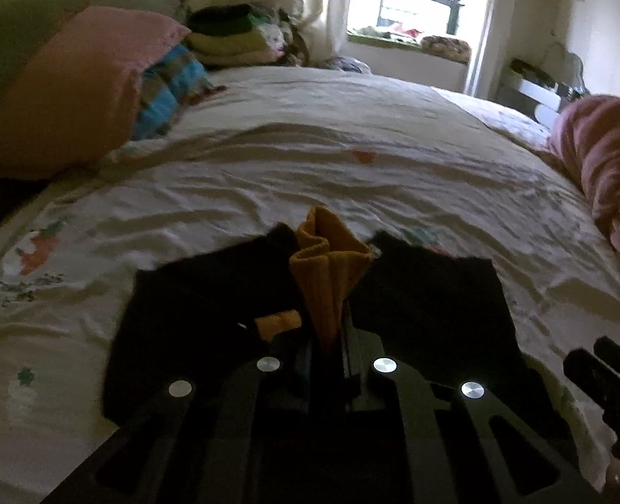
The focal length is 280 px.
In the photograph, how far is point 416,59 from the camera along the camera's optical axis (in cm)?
210.5

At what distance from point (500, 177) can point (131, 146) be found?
29.93 inches

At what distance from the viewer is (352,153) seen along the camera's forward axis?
500mm

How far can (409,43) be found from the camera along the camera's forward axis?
203.3 centimetres

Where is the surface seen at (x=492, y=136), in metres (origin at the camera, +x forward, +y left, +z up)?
(0.770, -0.629, 0.395)

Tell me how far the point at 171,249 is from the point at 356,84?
3.634ft

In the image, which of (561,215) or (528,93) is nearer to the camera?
(561,215)

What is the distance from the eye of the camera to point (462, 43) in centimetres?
191.5

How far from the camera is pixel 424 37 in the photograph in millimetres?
1960

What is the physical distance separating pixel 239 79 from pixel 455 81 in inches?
91.41

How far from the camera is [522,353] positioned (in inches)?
9.00

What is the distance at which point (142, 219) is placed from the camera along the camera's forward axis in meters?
0.35

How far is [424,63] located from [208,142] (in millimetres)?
2634

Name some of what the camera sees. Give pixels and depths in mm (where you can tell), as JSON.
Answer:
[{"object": "garment", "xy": [431, 293], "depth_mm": 288}, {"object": "pink pillow", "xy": [77, 86]}]

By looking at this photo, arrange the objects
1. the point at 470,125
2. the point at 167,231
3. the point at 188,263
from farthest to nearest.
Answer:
the point at 470,125 → the point at 167,231 → the point at 188,263

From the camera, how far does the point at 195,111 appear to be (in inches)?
28.39

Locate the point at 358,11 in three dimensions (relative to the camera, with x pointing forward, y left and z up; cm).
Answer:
(223.8, -49.4, 262.8)

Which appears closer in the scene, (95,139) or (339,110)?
(95,139)
